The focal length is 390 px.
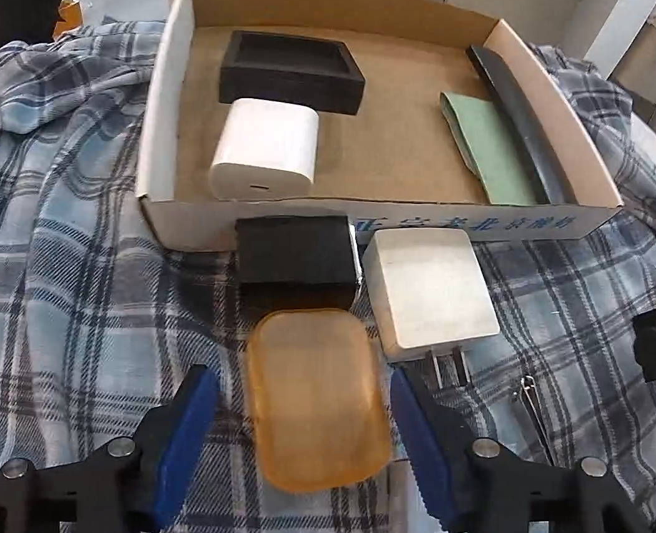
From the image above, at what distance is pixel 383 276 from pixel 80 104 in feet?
0.626

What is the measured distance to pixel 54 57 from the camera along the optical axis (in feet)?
0.561

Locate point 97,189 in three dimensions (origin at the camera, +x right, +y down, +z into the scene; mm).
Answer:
(-106, -36, 152)

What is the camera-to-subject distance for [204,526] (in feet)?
0.332

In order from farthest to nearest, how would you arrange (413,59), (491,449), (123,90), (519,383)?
(413,59)
(123,90)
(519,383)
(491,449)

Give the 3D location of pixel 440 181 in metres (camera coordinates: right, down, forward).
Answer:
(0.059, -0.045, 0.193)

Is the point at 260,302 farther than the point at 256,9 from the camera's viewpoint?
No

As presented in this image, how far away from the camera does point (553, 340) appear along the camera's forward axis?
164mm

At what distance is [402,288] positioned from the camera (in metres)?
0.138

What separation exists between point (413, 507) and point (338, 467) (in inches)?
1.14

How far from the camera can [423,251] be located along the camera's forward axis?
147 millimetres

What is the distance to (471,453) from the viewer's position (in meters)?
0.069

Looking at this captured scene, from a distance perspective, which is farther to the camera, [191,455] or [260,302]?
[260,302]

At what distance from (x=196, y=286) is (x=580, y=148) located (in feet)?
0.753

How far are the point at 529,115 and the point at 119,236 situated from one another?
0.822 ft

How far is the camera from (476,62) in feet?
0.744

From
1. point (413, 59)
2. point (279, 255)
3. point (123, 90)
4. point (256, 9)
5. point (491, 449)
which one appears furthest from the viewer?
point (413, 59)

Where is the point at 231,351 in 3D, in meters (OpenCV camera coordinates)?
(-0.034, 0.031, 0.132)

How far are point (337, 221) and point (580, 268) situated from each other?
0.517 feet

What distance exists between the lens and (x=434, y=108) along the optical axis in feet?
0.722

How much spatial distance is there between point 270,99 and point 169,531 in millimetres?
182

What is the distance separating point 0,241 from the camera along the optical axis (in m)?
0.132

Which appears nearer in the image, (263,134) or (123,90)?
(263,134)
